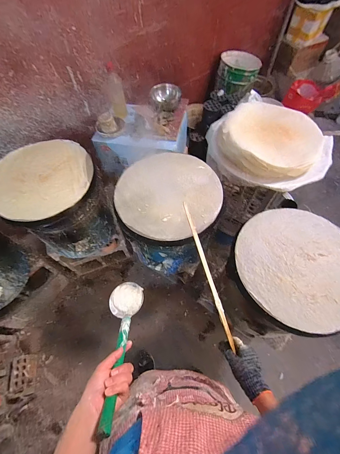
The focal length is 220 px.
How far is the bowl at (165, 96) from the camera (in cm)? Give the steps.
Edges: (150, 96), (181, 96)
Physical size ≈ 14.5 cm
Size in the image = 181 − 150 = 31 px
Depth = focal length × physical size ÷ size in the image = 220 × 14.5 ÷ 31 = 102.9 cm
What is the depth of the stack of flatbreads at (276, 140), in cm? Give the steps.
Edges: (216, 140), (324, 140)
Physical size ≈ 43.3 cm
Size in the image = 324 − 216 = 108 px
Depth = focal length × physical size ÷ size in the image = 220 × 43.3 ÷ 108 = 88.2 cm
